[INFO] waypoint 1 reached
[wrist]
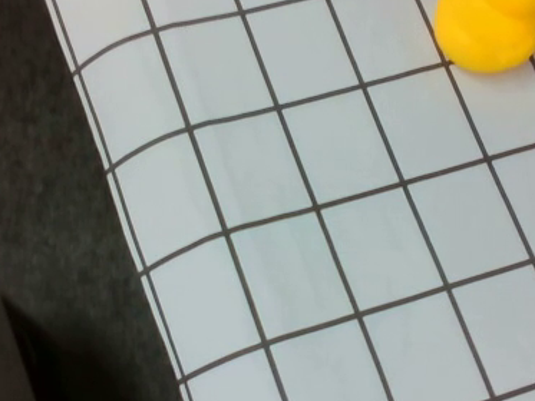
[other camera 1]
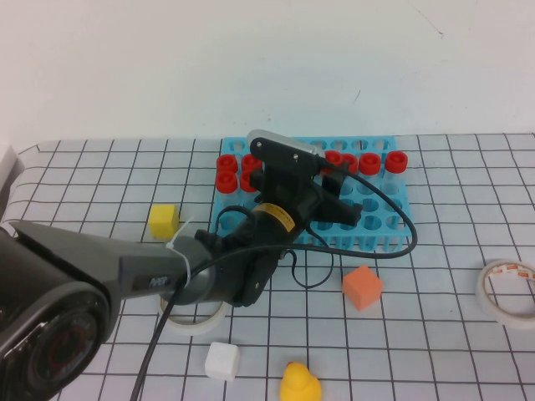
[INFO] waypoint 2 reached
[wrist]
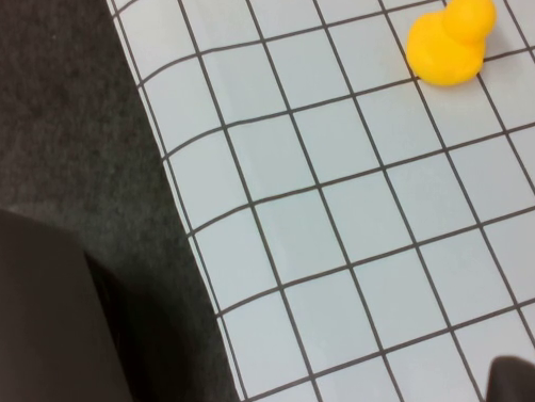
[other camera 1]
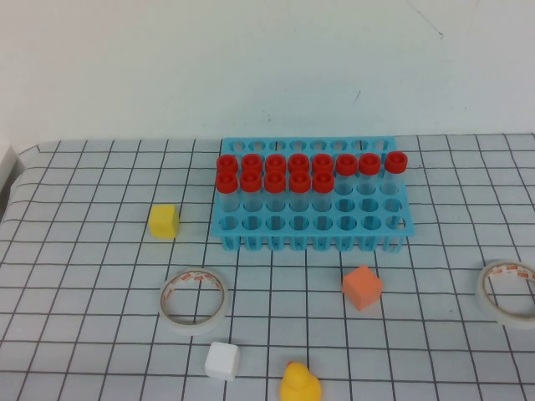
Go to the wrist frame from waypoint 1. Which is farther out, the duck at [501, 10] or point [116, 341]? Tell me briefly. That's point [116, 341].
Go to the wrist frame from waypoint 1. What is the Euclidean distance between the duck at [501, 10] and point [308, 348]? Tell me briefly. About 16.8 cm.
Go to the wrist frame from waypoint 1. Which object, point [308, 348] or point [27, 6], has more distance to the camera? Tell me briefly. Point [27, 6] sits farther back.
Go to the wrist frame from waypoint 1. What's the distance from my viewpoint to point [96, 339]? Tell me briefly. It's 116.1 cm away.
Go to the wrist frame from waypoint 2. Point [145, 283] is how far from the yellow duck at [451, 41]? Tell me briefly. roughly 89.2 cm
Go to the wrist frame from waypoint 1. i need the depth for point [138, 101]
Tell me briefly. That's 37.2 cm.
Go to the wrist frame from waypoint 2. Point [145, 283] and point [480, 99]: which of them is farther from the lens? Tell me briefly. point [145, 283]
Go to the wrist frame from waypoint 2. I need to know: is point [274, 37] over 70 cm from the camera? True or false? False
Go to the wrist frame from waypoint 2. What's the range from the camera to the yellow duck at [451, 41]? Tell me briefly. Approximately 37.9 cm.
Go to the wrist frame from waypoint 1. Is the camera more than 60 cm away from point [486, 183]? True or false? False
